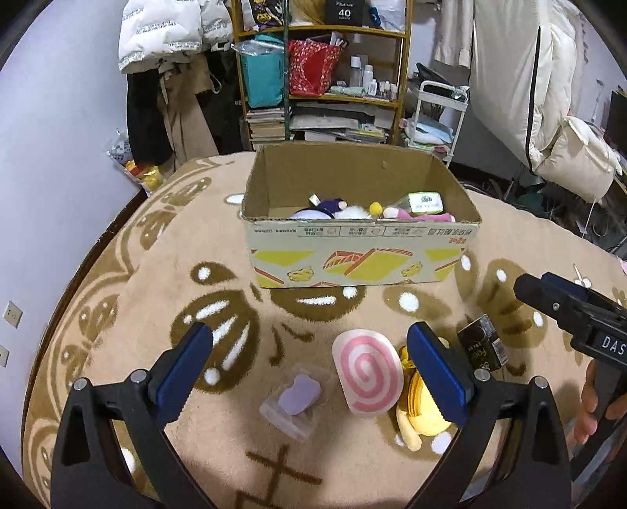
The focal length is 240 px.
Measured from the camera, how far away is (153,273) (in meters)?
0.287

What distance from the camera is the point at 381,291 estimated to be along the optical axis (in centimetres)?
28.3

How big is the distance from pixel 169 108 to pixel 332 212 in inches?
37.68

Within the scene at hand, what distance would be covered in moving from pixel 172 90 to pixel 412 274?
1.067m

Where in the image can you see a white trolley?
[439,117]

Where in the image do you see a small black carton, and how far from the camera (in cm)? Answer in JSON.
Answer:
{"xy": [484, 346], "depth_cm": 19.8}

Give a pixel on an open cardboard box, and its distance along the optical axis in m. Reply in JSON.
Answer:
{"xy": [364, 256], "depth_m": 0.236}

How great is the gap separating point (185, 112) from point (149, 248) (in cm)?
82.1

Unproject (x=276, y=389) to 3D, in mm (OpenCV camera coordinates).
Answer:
(-34, 134, 212)

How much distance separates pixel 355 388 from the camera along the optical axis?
174mm

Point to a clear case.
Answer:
(296, 399)

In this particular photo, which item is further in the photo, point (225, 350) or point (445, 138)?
point (445, 138)

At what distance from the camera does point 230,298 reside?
270 mm

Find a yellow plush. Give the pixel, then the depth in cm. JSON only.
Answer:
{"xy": [421, 407], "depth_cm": 15.8}

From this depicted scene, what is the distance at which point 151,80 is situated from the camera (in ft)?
1.977

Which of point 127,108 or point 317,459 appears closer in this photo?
point 317,459

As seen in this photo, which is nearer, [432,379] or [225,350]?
[432,379]

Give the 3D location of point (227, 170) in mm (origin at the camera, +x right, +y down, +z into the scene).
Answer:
(-173, -179, 466)

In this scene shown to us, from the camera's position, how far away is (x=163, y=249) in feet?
1.022

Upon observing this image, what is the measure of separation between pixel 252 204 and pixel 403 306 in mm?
207

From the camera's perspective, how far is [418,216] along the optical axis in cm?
26.9

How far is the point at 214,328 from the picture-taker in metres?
0.247

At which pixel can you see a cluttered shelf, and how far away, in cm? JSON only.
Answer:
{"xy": [325, 78], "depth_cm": 79.1}
